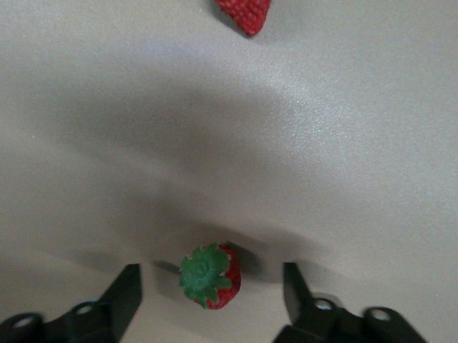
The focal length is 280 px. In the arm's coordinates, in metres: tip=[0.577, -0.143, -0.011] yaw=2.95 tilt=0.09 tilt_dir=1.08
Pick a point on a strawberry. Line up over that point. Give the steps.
Strawberry: at (212, 276)
Where the gripper would land: (212, 273)
Offset right in the image ~ 0.003 m
Offset up in the image ~ 0.016 m
Image right, in the arm's axes = (cos(yaw), sin(yaw)) = (cos(2.95), sin(2.95)) = (-0.982, 0.190)
Image up, in the arm's axes = (-sin(yaw), cos(yaw)) = (-0.190, -0.982)
Move = offset right * image right + offset up * image up = 0.003 * (-0.982, 0.190) + 0.016 * (-0.190, -0.982) = (-0.006, -0.015) m
Target = tip + move = (0.577, -0.143) + (-0.006, -0.015) = (0.571, -0.158) m
Distance to move = sqrt((-0.006)**2 + (-0.015)**2) = 0.016 m
Lined up before the move (within 0.02 m)? 0.016 < 0.02, so yes
